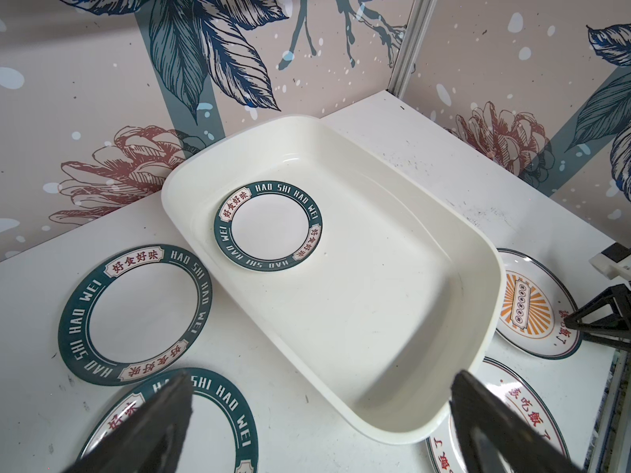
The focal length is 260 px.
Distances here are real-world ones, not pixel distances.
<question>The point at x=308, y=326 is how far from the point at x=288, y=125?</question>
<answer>Close to 0.346 m.</answer>
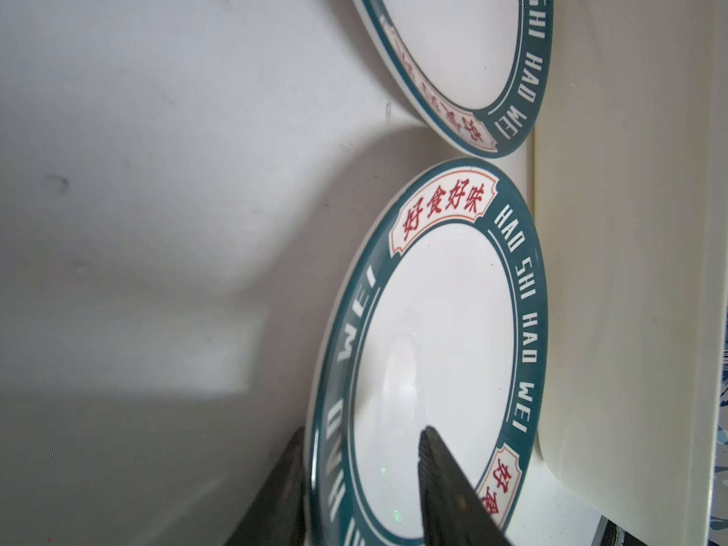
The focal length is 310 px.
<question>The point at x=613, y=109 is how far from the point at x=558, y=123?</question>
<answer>Close to 0.029 m.</answer>
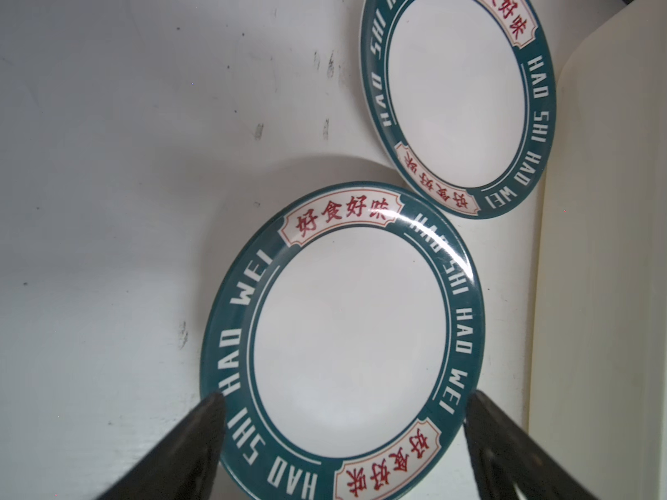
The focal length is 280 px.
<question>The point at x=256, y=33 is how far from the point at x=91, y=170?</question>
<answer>Close to 0.104 m.</answer>
